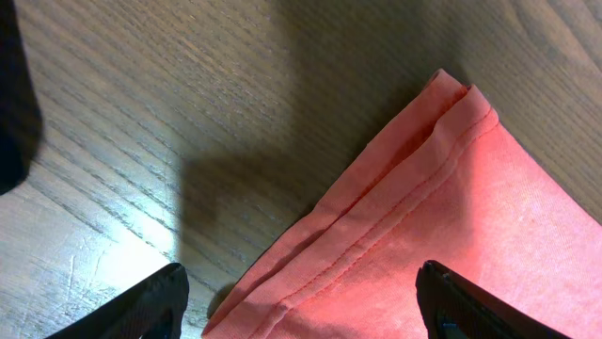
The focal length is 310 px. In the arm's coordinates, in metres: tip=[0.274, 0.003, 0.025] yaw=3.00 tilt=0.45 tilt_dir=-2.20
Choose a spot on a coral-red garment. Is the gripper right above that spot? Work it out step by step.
Coral-red garment: at (444, 197)
Spot straight below the gripper: (281, 242)
Gap right in the picture ≈ 0.077 m
Gap up in the picture ≈ 0.018 m
Picture right, in the arm's axes = (cos(yaw), sin(yaw)) = (cos(3.00), sin(3.00)) = (-0.990, 0.141)
Picture up, in the arm's axes = (-sin(yaw), cos(yaw)) = (-0.141, -0.990)
Move = gap right × picture right + gap up × picture up = 0.077 × (-0.990, 0.141) + 0.018 × (-0.141, -0.990) = (-0.079, -0.007) m
Target = tip + move = (0.274, 0.003) + (-0.079, -0.007) = (0.195, -0.004) m
Length of the move = √((-0.079)² + (-0.007)²) = 0.079 m
Lined up (within 0.02 m)? 0.079 ≥ 0.02, so no
